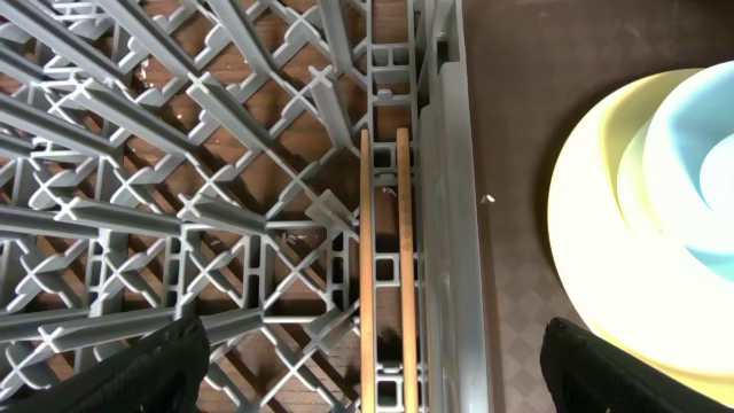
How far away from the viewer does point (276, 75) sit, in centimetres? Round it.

24 cm

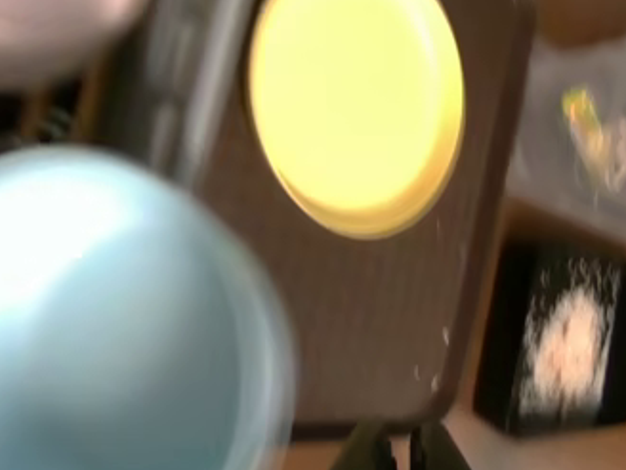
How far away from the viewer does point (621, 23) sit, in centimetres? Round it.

65 cm

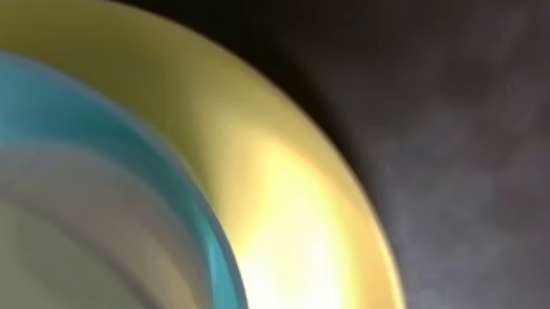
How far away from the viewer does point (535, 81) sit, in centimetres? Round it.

15 cm

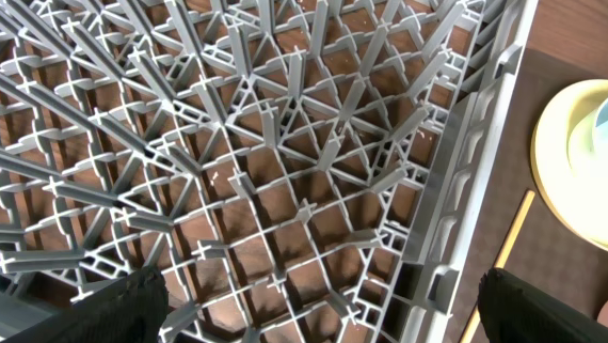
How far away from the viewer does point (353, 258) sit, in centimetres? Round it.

32 cm

